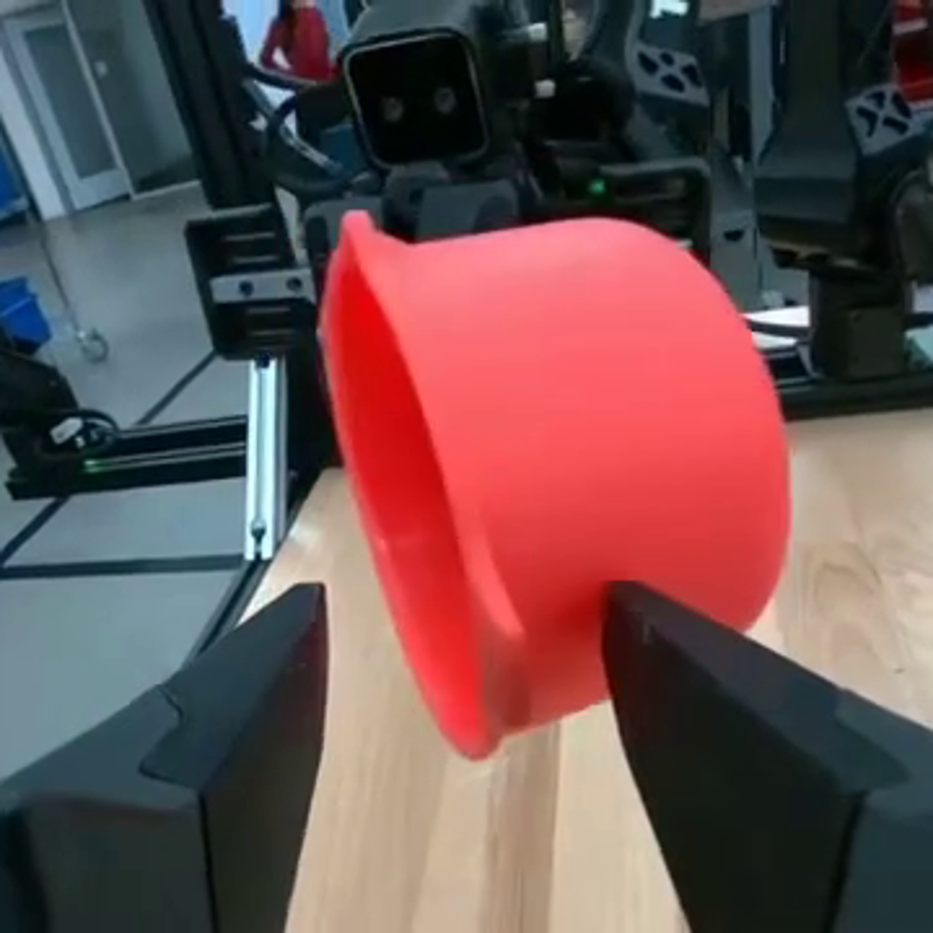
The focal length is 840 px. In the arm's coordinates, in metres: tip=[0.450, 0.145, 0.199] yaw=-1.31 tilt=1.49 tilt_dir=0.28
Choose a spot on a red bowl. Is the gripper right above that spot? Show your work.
Red bowl: at (571, 444)
Spot straight below the gripper: (462, 613)
Gap right in the image ≈ 0.020 m
Gap up in the image ≈ 0.011 m
Image right, in the arm's axes = (cos(yaw), sin(yaw)) = (cos(-1.31), sin(-1.31)) = (0.258, -0.966)
Image up, in the arm's axes = (-sin(yaw), cos(yaw)) = (0.966, 0.258)
Move = gap right × image right + gap up × image up = 0.020 × (0.258, -0.966) + 0.011 × (0.966, 0.258) = (0.016, -0.016) m
Target = tip + move = (0.450, 0.145) + (0.016, -0.016) = (0.466, 0.129) m
Length of the move = √(0.016² + (-0.016)²) = 0.023 m
Lined up (within 0.02 m)? 0.023 ≥ 0.02, so no
